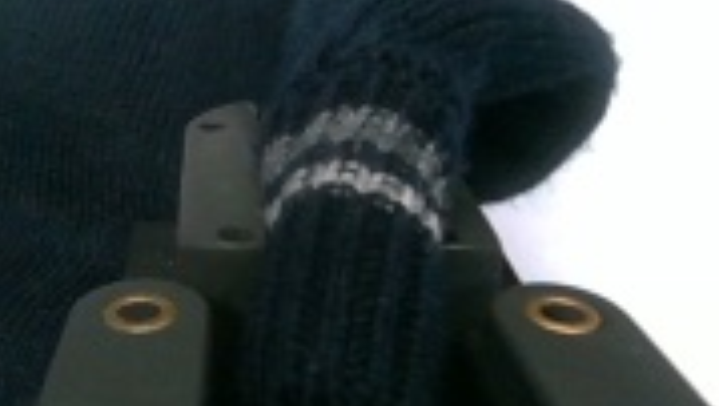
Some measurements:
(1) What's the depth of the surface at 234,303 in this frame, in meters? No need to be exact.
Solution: 0.08 meters or so.
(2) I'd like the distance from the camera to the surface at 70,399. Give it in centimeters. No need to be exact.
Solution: Estimated at 6 centimeters.
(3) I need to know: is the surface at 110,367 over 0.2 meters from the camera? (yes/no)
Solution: no
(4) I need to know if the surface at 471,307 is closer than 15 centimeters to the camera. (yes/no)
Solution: yes
